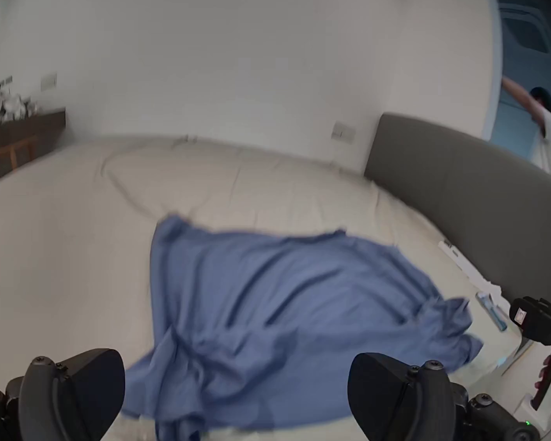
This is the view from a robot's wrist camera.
Input: Please report how much more distance separates the camera from the spot at (144,247) than from the shirt at (269,318). [centimeters] Roughly is fine. Write numbers in words.
Output: Six centimetres
Input: What distance separates the shirt at (269,318) from the spot at (302,145), in centimeters? Roughly is fine. Write numbers in words.
Output: One hundred thirty-seven centimetres
Input: Which is nearer in depth, the spot at (302,145) or the spot at (354,407)?
Output: The spot at (354,407)
Input: What's the depth to the spot at (291,152), in centimeters? Roughly is fine. Write numbers in words.
Output: One hundred fifty centimetres
Input: Calculate the distance from the spot at (378,271) to the spot at (354,407). [centimeters] Roughly is fine. Write numbers in words.
Output: Forty-four centimetres
